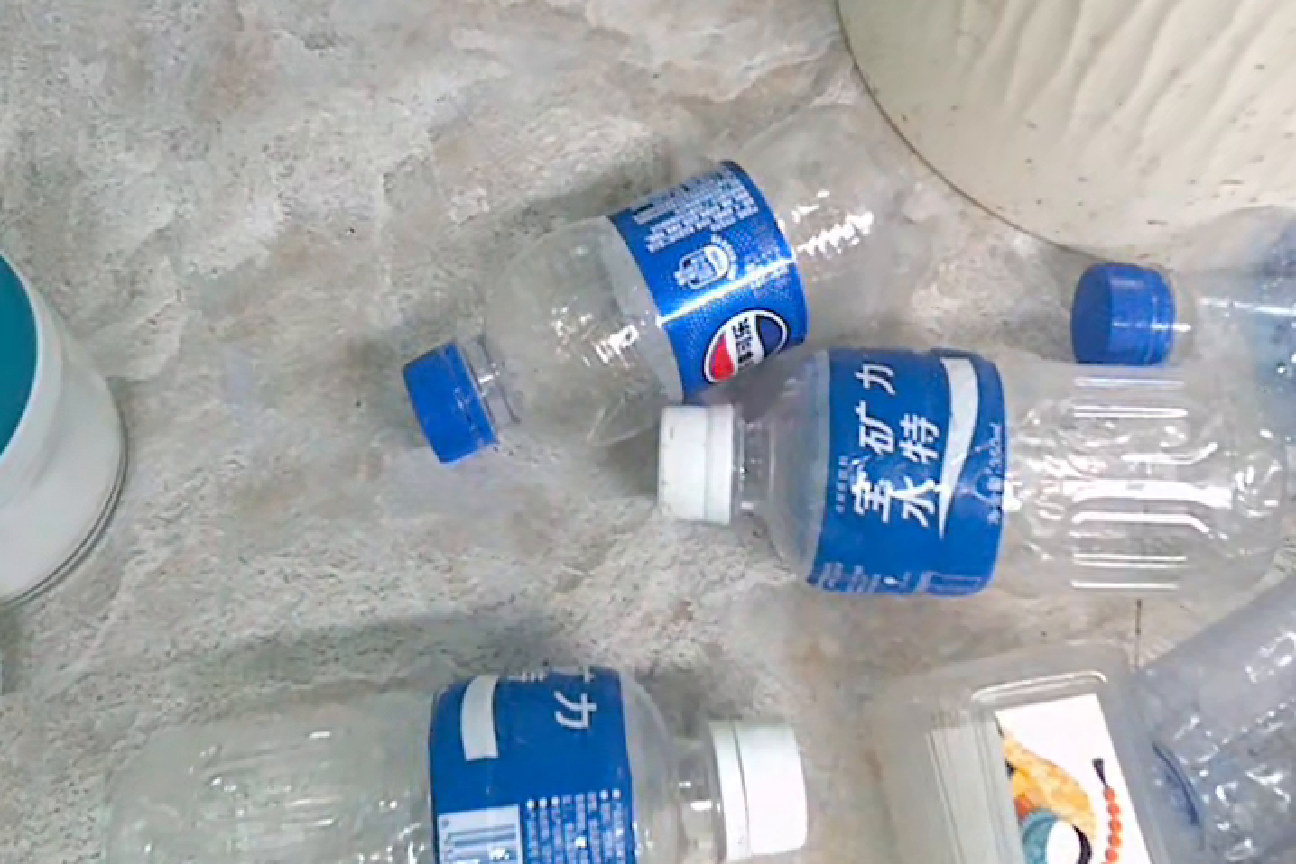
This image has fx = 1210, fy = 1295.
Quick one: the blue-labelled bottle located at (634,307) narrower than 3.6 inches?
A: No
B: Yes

B: Yes

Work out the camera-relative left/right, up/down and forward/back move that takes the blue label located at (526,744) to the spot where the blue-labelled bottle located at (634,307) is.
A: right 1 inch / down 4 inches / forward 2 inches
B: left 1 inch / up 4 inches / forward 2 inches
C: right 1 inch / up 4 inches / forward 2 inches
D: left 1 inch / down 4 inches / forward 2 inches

C: right 1 inch / up 4 inches / forward 2 inches

